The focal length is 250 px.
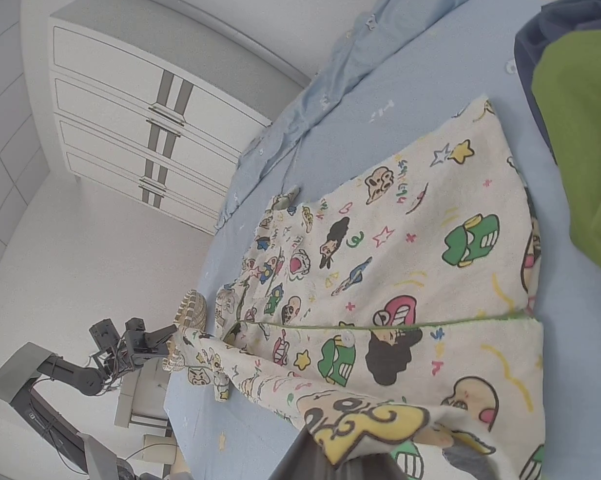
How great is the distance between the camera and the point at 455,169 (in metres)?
0.185

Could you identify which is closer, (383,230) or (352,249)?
(383,230)

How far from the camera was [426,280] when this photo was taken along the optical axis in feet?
0.565

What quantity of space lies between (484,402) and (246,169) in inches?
42.33

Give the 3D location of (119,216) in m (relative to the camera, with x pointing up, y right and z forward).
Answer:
(0.359, -2.230, 2.832)

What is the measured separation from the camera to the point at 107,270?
114.72 inches

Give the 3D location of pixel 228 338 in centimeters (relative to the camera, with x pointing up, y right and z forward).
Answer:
(-17.6, -13.5, 43.5)

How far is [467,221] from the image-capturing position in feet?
0.549

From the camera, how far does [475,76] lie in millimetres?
231

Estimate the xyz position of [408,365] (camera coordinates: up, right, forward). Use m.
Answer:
(-0.082, 0.071, 0.143)

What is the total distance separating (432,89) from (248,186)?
821 millimetres

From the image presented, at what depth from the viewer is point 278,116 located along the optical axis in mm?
1398

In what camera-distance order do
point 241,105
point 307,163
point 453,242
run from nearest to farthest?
1. point 453,242
2. point 307,163
3. point 241,105

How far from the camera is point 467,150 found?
0.179 m

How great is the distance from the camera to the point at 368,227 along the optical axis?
26.9cm

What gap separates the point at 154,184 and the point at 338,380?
91.32 inches

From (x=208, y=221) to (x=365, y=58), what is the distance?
7.182 ft

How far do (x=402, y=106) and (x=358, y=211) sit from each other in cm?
18.3

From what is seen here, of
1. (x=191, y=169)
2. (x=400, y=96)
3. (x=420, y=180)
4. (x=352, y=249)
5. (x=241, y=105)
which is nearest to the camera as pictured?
(x=420, y=180)

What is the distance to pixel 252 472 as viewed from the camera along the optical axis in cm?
23.2

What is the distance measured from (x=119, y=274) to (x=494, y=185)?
381.6 centimetres

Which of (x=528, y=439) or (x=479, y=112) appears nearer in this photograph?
(x=528, y=439)

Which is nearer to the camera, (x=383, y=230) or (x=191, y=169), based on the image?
(x=383, y=230)
